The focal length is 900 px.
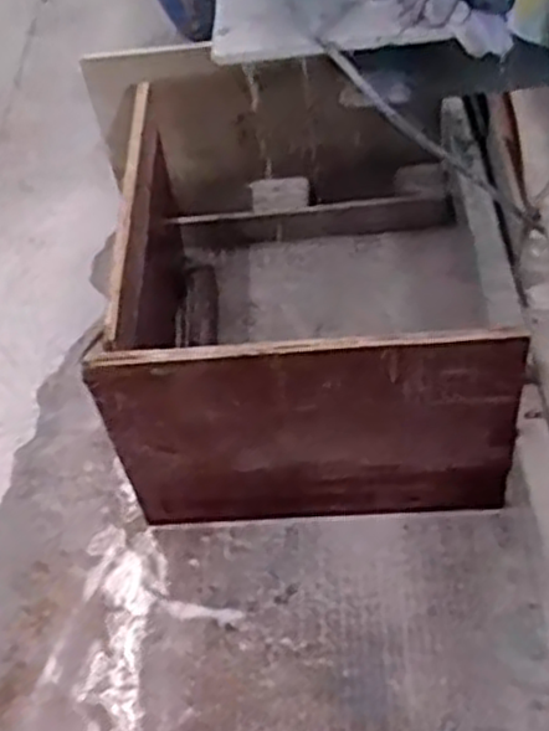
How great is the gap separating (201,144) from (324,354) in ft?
2.476

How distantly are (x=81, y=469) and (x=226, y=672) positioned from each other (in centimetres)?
45.7

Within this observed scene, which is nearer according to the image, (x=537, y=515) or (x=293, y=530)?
(x=537, y=515)

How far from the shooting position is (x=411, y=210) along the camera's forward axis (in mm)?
1899

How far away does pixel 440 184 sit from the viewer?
1831 mm

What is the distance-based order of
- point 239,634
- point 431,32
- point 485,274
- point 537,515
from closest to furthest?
1. point 431,32
2. point 537,515
3. point 239,634
4. point 485,274

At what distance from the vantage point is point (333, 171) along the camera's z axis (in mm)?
1832

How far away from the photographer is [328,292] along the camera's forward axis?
1801 millimetres

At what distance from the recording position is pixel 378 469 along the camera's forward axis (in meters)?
1.380

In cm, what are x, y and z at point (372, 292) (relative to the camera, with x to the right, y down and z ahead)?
(18.2, -13.7, 169.2)

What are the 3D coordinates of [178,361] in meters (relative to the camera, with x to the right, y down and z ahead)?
(-0.123, -0.005, 1.143)

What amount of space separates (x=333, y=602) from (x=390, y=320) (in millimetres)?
502

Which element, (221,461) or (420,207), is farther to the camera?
(420,207)

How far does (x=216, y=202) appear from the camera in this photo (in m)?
1.875

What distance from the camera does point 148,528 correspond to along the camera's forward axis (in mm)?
1470

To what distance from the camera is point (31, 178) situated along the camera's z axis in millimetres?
2141

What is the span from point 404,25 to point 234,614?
86.5 cm

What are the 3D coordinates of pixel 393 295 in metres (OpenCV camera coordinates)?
(0.221, -0.129, 1.682)

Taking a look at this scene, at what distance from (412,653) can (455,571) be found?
0.478 ft

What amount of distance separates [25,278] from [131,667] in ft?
3.054

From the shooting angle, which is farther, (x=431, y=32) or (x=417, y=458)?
(x=417, y=458)

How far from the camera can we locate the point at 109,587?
1.417 m

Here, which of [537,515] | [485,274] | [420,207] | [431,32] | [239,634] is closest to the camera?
[431,32]
